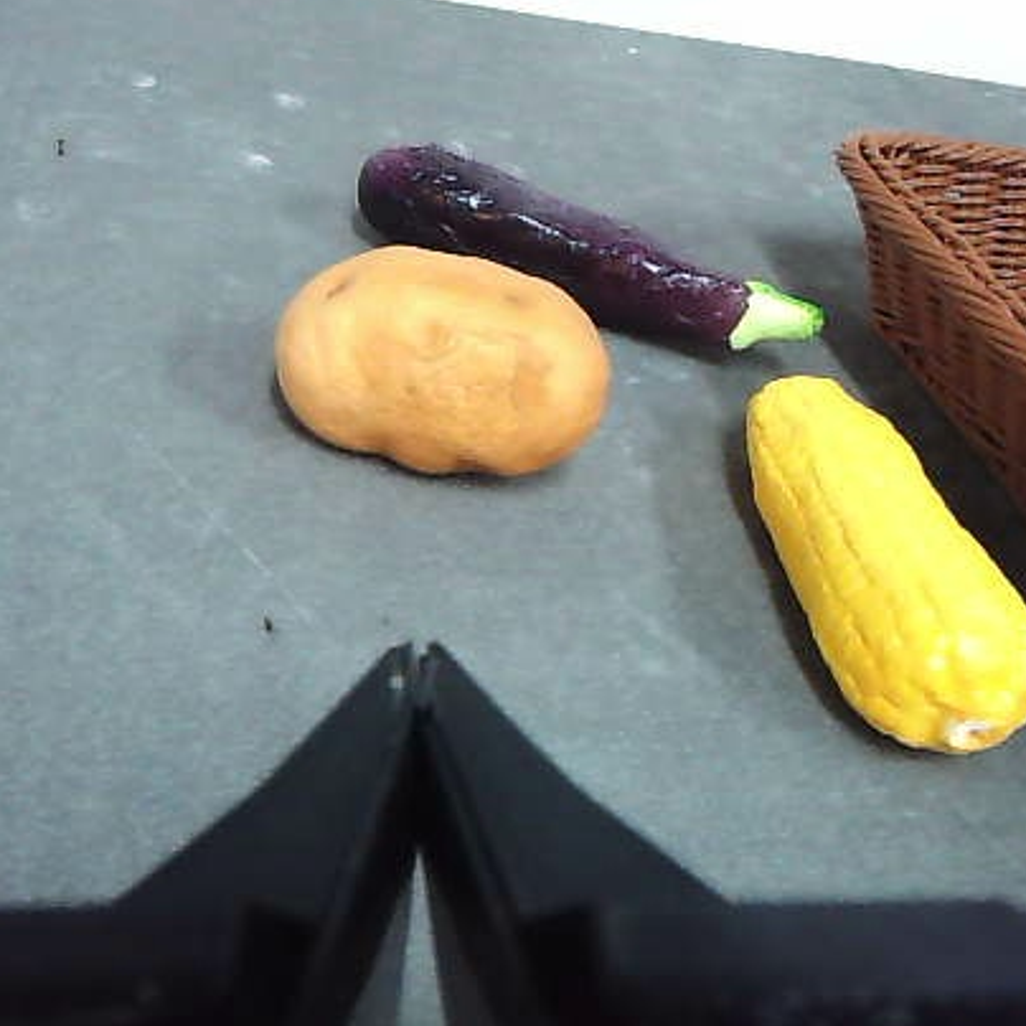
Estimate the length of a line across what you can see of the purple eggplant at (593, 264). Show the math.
True size ~ 16.1 cm
Edges: (360, 171), (783, 340)
Apparent size = sqrt((783 - 360)**2 + (340 - 171)**2) = 456 px
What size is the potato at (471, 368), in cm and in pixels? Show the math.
True size ~ 9.2 cm
Edges: (279, 335), (609, 392)
Apparent size = sqrt((609 - 279)**2 + (392 - 335)**2) = 335 px
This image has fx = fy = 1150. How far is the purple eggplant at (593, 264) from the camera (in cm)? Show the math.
Depth = focal length * true size / apparent size = 1150 * 16.1 / 456 = 40.6 cm
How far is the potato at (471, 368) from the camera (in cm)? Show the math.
Depth = focal length * true size / apparent size = 1150 * 9.2 / 335 = 31.6 cm
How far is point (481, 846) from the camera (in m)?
0.086
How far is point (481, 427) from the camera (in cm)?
30.4
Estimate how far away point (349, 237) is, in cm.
43.6
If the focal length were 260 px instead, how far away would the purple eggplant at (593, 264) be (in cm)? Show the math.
Depth = focal length * true size / apparent size = 260 * 16.1 / 456 = 9.2 cm
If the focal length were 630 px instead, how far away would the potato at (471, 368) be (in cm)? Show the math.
Depth = focal length * true size / apparent size = 630 * 9.2 / 335 = 17.3 cm
